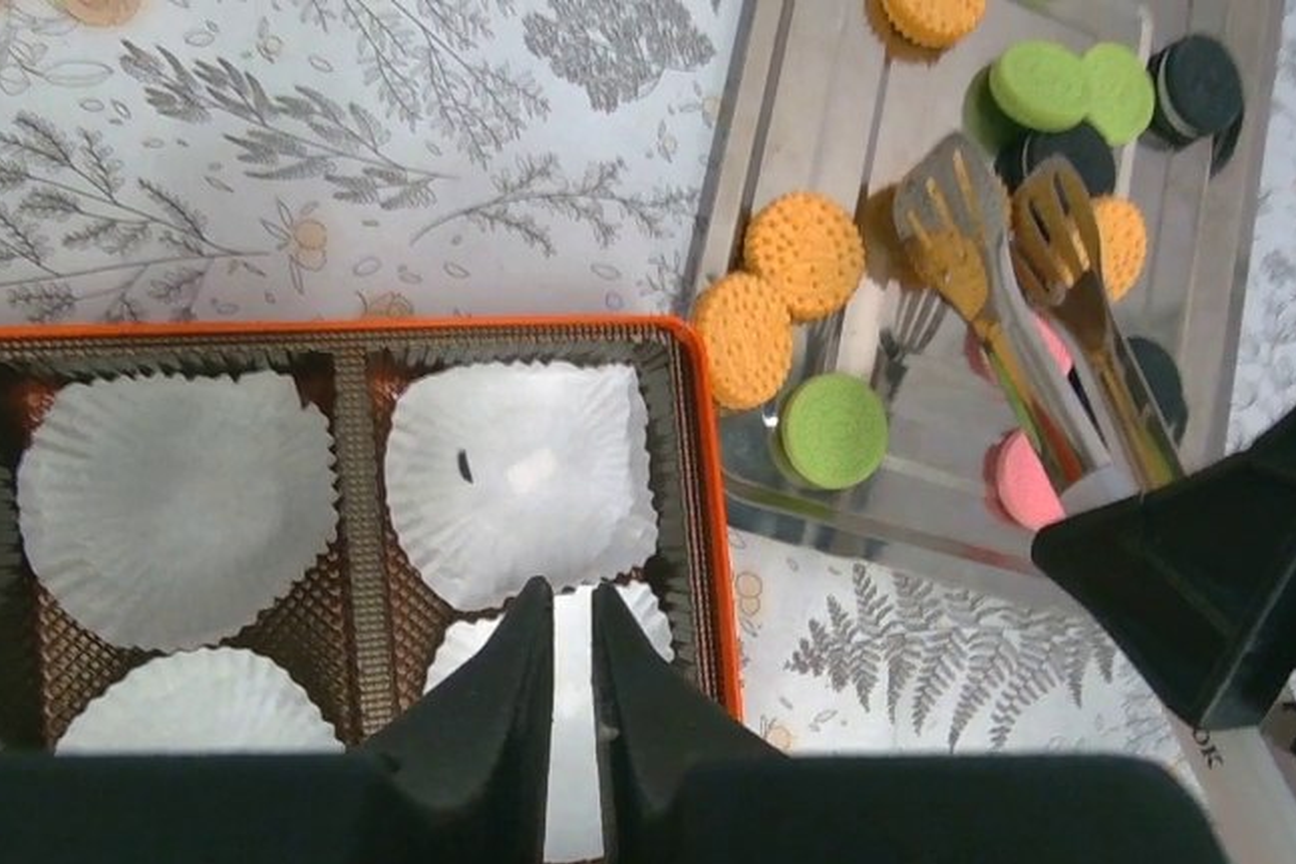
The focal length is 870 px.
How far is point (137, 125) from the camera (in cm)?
28.3
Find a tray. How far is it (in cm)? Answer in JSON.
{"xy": [847, 105], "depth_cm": 35.5}
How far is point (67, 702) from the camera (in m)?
0.26
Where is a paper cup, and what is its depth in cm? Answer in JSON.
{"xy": [179, 466], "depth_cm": 27.4}
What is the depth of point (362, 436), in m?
0.25
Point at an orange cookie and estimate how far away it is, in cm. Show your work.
Pixel: (805, 255)
Opposite edges: (766, 207), (849, 294)
Apparent size = sqrt((849 - 766)**2 + (294 - 207)**2) = 120 px
Actual size ~ 4.7 cm
Distance from the camera = focal length * actual size / apparent size = 870 * 4.7 / 120 = 34.1 cm
